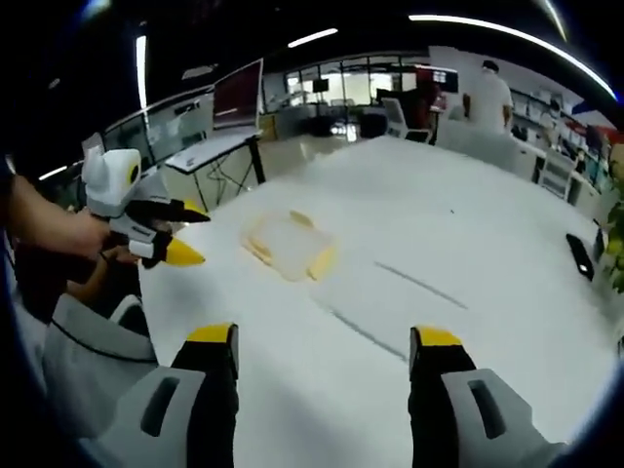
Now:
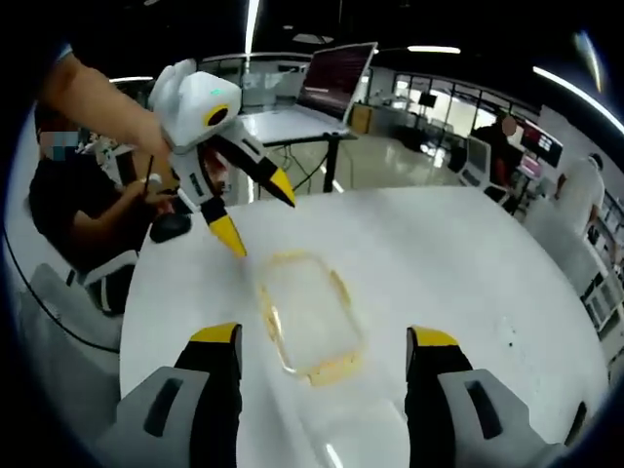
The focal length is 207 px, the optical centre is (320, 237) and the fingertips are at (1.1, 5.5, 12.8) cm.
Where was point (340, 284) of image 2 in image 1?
[305, 219]
